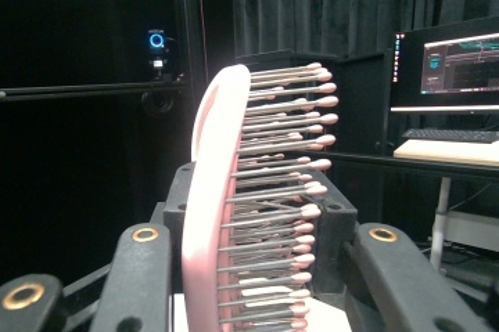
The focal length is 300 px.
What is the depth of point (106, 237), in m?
1.309
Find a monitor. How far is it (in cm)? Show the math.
Pixel: (453, 58)
Edge pixels: (452, 25), (452, 111)
Apparent size = 111 - 25 = 86 px
True size ≈ 34.2 cm
Distance from the camera = focal length × true size / apparent size = 300 × 34.2 / 86 = 119.3 cm
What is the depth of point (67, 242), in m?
1.185
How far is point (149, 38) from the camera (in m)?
1.284
